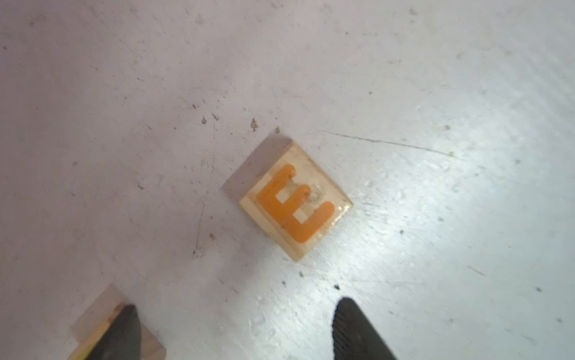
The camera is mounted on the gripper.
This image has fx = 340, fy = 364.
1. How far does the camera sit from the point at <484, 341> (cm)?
15.6
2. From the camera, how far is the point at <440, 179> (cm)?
14.4
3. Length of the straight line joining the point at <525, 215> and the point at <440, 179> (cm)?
3.2
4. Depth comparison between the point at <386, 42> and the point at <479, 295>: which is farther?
point at <479, 295>
